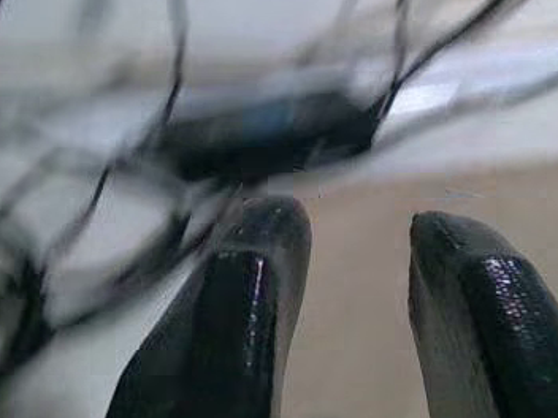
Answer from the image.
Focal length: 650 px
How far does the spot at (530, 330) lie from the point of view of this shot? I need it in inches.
2.6 in.
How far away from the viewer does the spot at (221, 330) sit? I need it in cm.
6.7 cm.
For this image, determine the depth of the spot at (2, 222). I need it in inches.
15.1 in.
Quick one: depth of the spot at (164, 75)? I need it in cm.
43.5 cm.
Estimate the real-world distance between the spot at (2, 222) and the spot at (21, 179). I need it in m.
0.038 m.
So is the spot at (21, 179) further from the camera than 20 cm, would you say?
Yes.
